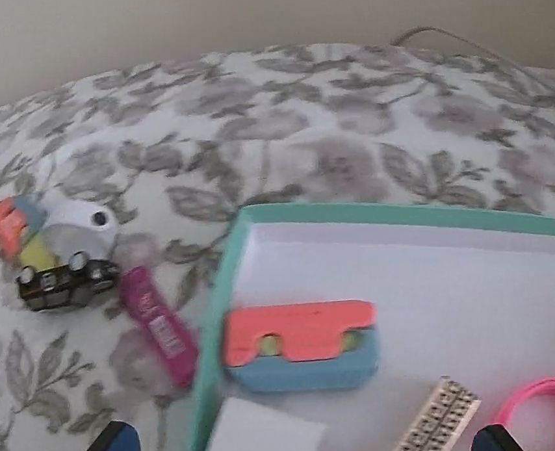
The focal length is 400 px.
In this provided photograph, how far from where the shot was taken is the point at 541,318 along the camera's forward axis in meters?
0.178

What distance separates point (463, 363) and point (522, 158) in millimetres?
176

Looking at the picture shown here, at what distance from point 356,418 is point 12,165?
42.1 cm

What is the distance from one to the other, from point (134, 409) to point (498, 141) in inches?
12.13

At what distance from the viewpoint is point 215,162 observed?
0.942 ft

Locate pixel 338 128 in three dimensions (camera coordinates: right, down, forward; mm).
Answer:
(45, -74, 297)

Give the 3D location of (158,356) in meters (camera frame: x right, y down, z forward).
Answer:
(-0.065, 0.069, 0.202)

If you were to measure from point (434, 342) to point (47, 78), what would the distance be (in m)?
0.589

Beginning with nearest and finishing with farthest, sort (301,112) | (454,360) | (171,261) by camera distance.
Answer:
(454,360) < (171,261) < (301,112)

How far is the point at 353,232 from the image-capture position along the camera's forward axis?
0.220 m

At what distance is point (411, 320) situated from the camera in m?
0.191

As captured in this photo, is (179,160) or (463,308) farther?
(179,160)

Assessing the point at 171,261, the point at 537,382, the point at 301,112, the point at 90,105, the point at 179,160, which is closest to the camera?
the point at 537,382

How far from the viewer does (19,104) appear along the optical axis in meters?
0.482

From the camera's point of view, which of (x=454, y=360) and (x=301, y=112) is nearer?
(x=454, y=360)

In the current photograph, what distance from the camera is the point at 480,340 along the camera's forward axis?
0.581ft

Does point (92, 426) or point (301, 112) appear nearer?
point (92, 426)

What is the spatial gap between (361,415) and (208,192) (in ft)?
0.582

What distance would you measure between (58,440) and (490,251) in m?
0.272

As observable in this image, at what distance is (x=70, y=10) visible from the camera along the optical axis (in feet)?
1.372

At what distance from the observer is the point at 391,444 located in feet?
0.502

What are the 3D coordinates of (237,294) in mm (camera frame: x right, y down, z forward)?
(-21, 35, 204)

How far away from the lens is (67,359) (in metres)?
0.209
